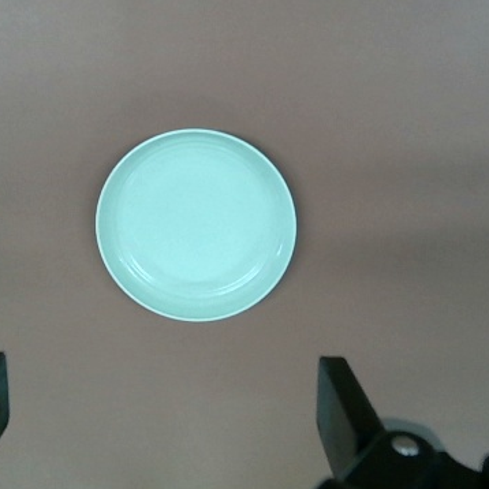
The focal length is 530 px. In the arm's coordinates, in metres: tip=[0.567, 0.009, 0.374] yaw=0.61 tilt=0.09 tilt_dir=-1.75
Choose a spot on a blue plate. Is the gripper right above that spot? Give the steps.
Blue plate: at (194, 211)
Where the gripper would land: (212, 168)
Offset right in the image: about -0.019 m
Offset up in the image: about -0.044 m
Image right, in the arm's axes = (cos(yaw), sin(yaw)) = (cos(0.61), sin(0.61)) = (0.820, 0.573)
Image up, in the arm's axes = (-sin(yaw), cos(yaw)) = (-0.573, 0.820)
Move = offset right * image right + offset up * image up = -0.019 * (0.820, 0.573) + (-0.044) * (-0.573, 0.820) = (0.010, -0.047) m
New position = tip + move = (0.567, 0.009) + (0.010, -0.047) = (0.577, -0.038) m
Distance to move = sqrt(0.010^2 + (-0.047)^2) = 0.048 m
Lined up (within 0.02 m)? 0.048 >= 0.02, so no
